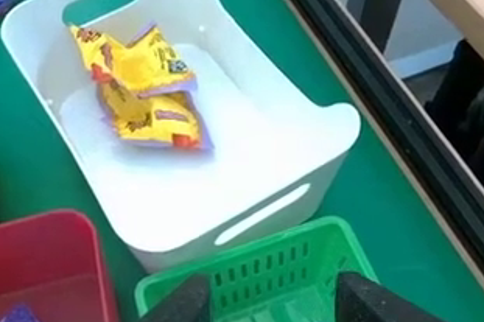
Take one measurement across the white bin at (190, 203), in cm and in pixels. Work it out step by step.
Physical size ≈ 14.3 cm
Edge pixels: (78, 162), (263, 52)
Apparent size = √((263 − 78)² + (162 − 52)²) = 215 px
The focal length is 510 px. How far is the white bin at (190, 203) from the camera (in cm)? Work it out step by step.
Distance from the camera = focal length × physical size / apparent size = 510 × 14.3 / 215 = 33.9 cm
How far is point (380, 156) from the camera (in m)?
0.344
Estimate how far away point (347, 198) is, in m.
0.329
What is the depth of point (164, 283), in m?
0.250
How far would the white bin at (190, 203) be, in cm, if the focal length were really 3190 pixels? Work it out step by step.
Distance from the camera = focal length × physical size / apparent size = 3190 × 14.3 / 215 = 212.2 cm
